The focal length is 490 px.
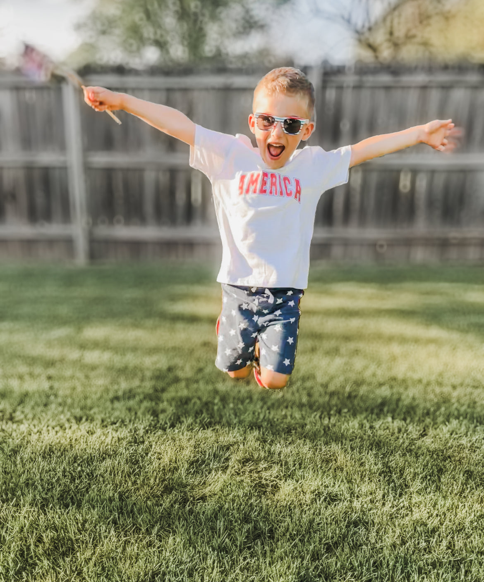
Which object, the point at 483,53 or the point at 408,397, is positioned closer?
the point at 408,397

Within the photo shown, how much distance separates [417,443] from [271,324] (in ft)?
3.00

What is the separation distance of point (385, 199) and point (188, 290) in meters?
3.39

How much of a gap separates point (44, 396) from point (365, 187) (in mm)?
5549

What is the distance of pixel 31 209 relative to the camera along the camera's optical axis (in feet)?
23.7

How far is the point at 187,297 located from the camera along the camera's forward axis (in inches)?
204

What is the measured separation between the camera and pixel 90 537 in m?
1.71

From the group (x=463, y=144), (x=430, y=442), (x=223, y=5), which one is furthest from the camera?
(x=223, y=5)

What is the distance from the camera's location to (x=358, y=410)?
271cm

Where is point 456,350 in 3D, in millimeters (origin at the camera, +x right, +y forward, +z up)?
(1623, 3715, -452)

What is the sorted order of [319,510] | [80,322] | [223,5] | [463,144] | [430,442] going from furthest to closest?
[223,5]
[463,144]
[80,322]
[430,442]
[319,510]

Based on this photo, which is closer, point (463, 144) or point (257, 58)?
point (463, 144)

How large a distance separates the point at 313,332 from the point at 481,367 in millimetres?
1278

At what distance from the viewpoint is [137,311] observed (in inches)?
185

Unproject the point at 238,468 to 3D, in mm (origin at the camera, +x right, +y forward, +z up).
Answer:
(-13, 2123, -766)

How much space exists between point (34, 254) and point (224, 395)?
18.3ft

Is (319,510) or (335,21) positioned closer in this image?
(319,510)

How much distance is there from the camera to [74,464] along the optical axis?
213 cm

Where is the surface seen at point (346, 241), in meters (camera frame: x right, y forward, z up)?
(1.54, 7.21, 0.73)

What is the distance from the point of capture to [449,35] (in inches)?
566

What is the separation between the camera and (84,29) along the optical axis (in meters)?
18.1

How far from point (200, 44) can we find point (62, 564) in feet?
57.6

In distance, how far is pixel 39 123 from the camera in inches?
277
